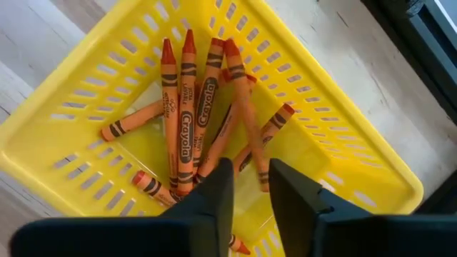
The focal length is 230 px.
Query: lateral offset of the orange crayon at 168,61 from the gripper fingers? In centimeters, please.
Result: Looks like 4.4 centimeters to the left.
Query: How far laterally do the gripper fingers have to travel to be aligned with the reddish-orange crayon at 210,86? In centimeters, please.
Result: Approximately 2.3 centimeters to the left.
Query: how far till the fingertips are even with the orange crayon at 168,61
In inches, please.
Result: Roughly 1.2 inches.
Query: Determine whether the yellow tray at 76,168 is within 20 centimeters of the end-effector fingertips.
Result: Yes.
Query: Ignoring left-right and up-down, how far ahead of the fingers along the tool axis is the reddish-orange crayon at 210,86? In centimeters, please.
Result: Around 3.2 centimeters forward.
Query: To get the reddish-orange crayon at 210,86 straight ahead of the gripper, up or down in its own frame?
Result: Shift up.
